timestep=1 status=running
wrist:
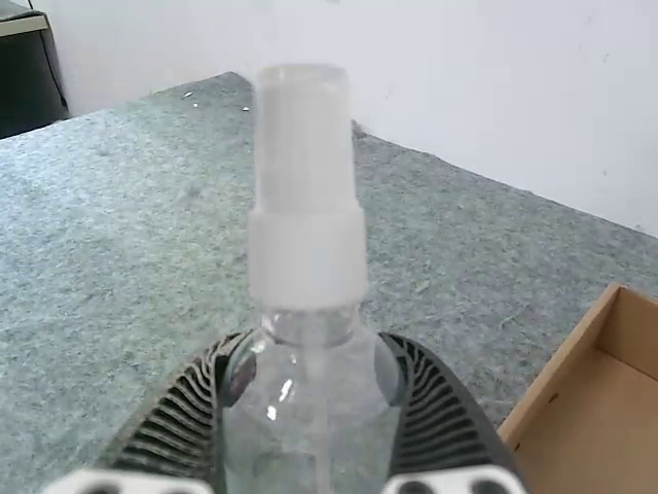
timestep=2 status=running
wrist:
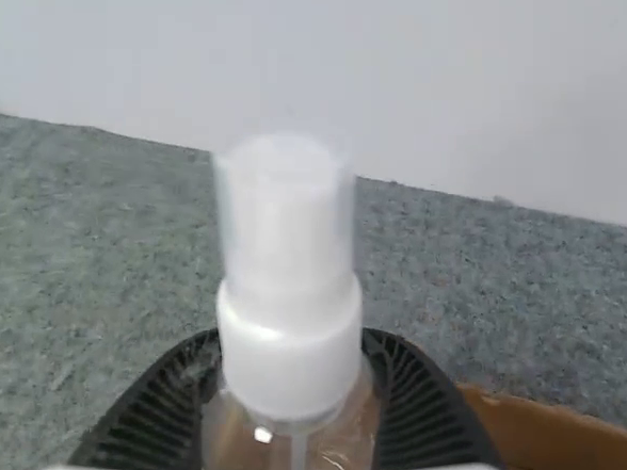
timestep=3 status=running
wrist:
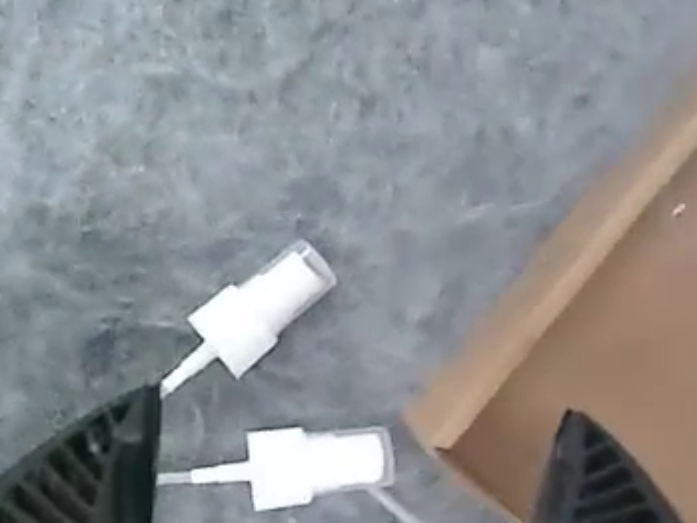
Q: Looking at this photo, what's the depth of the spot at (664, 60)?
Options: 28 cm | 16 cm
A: 28 cm
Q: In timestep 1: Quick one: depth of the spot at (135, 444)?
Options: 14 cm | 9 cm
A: 9 cm
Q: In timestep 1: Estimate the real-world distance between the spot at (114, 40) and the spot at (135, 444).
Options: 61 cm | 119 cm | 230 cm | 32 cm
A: 119 cm
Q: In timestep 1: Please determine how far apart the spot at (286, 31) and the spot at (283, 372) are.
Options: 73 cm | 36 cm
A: 73 cm
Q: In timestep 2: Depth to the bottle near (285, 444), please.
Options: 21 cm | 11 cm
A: 11 cm
